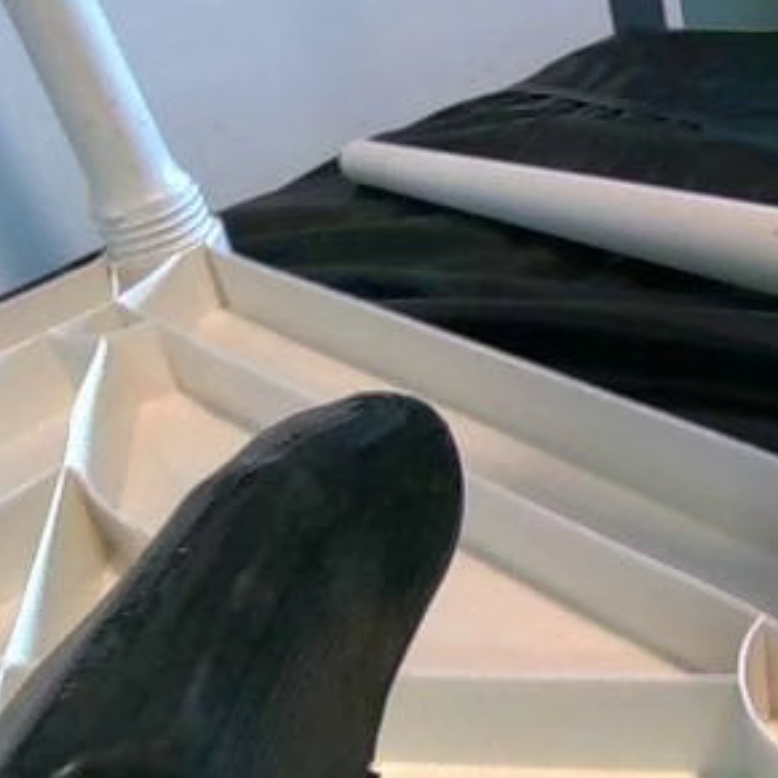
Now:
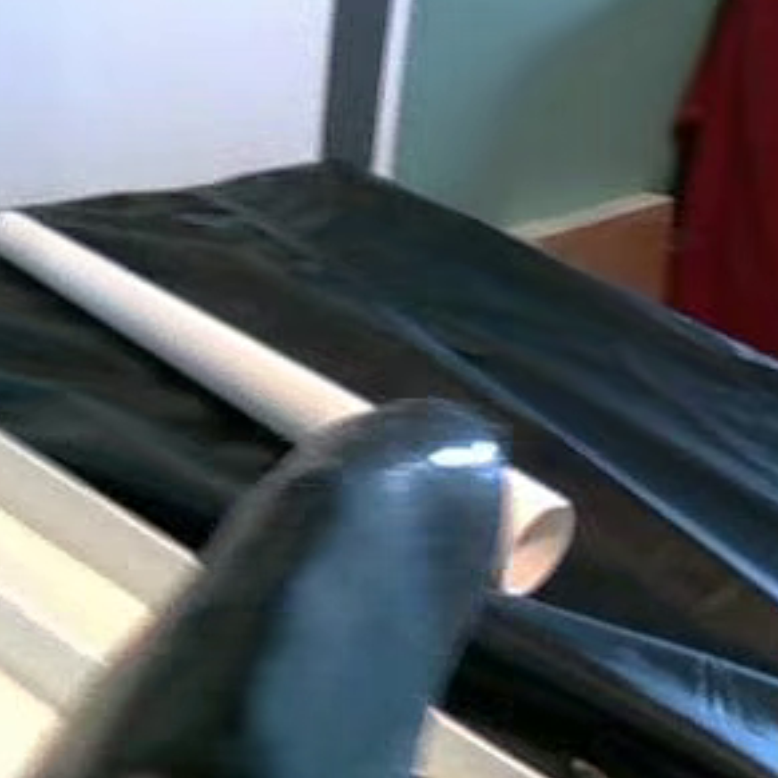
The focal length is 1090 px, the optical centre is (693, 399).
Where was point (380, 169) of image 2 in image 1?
[674, 24]
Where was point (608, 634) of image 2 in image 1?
out of view
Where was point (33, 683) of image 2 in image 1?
hidden
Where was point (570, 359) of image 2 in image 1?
out of view
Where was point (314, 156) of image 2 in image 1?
[609, 30]
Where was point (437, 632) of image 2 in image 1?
on the gripper
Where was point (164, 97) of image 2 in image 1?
[461, 20]
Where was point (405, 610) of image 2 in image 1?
on the gripper
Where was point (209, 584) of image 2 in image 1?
on the gripper
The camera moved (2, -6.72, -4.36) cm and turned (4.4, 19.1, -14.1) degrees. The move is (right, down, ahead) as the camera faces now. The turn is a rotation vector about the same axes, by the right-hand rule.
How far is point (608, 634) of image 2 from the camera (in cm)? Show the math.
In image 1: out of view, so can't triangulate
Depth by eye: about 40.6 cm
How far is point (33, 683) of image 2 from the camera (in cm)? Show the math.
In image 1: hidden, so can't triangulate
Depth by eye: about 32.4 cm
